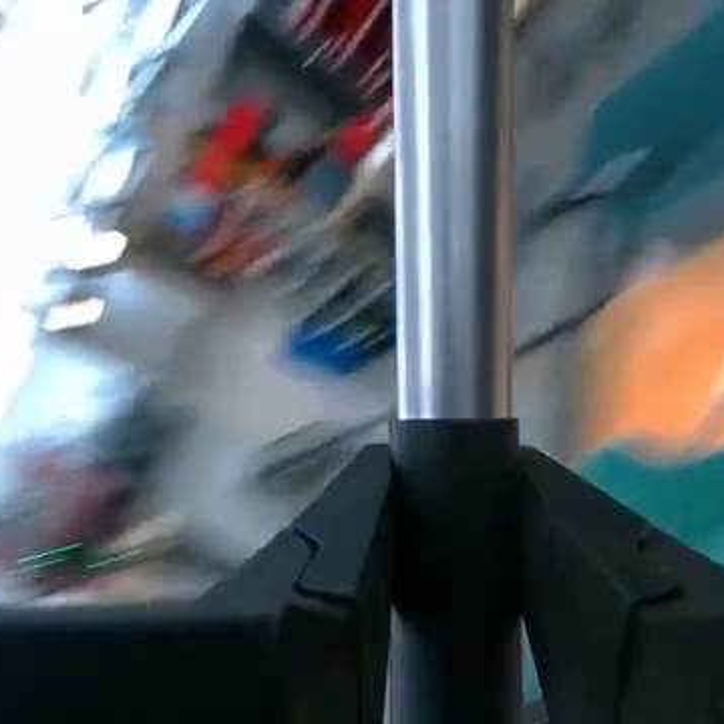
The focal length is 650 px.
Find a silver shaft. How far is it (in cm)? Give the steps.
Pixel: (453, 33)
Endpoints: (397, 210), (509, 210)
Size in the image = 509 − 397 = 112 px
True size ≈ 1.6 cm
Depth = focal length × true size / size in the image = 650 × 1.6 / 112 = 9.3 cm
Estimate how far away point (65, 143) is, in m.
3.418
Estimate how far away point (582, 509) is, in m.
0.078
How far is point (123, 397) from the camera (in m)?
3.539
